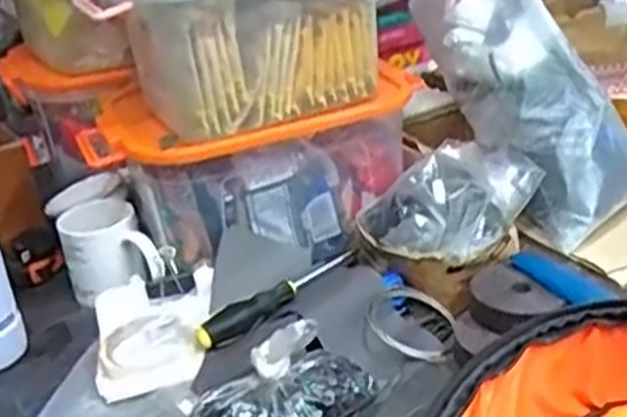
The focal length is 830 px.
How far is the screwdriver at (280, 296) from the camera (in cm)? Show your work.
Edge pixels: (195, 338), (356, 253)
Actual size across the line of sight ≈ 19.0 cm
Size in pixels = sqrt((356 - 195)^2 + (338 - 253)^2) = 182 px
Depth = focal length * actual size / size in pixels = 830 * 19.0 / 182 = 86.6 cm
